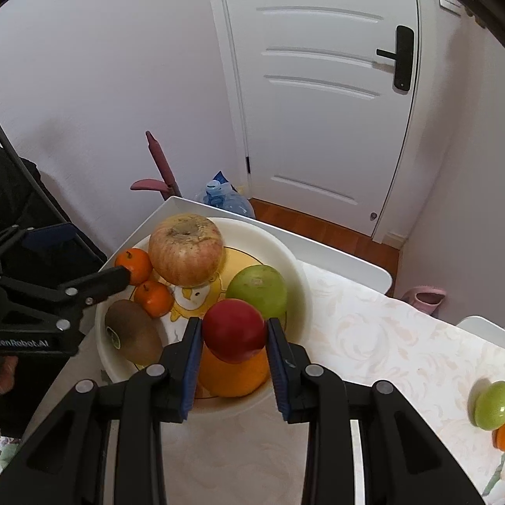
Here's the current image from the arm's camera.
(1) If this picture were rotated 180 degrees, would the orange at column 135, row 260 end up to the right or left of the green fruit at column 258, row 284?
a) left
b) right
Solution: b
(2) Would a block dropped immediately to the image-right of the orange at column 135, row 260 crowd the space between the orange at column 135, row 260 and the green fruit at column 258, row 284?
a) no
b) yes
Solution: b
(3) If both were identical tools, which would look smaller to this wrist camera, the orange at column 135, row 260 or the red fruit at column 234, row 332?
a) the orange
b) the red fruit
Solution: a
